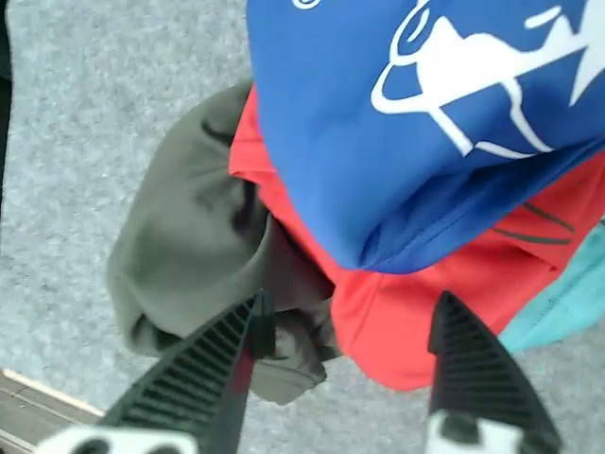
<question>Which is at a greater distance from the camera, the blue printed shirt at x=425, y=113 or the red shirt at x=416, y=313?</question>
<answer>The red shirt is further away.</answer>
<question>Not the pixel distance, the real one: how far is the blue printed shirt at x=425, y=113 from the olive shirt at x=199, y=246 in mm? A rough figure will do.</question>
<answer>Around 135 millimetres.</answer>
<question>How far off is the olive shirt at x=199, y=246 from whoever took this picture in mm? A rough figure will do.</question>
<answer>Depth: 222 millimetres.</answer>
<question>What's the z-distance of pixel x=93, y=246 from the camera in mm? A rough figure will do.</question>
<answer>The camera is 312 millimetres from pixel x=93, y=246.</answer>
<question>What is the distance between pixel x=593, y=436 and pixel x=597, y=176, measured point to point in mm? A rough figure will do.</question>
<answer>The distance is about 155 millimetres.</answer>
<question>Find the depth of pixel x=597, y=176. (in mm) A rough figure will do.</question>
<answer>It's about 180 millimetres away.</answer>
<question>Pixel x=337, y=186 — depth in mm? A rough figure will do.</question>
<answer>Estimated at 155 millimetres.</answer>
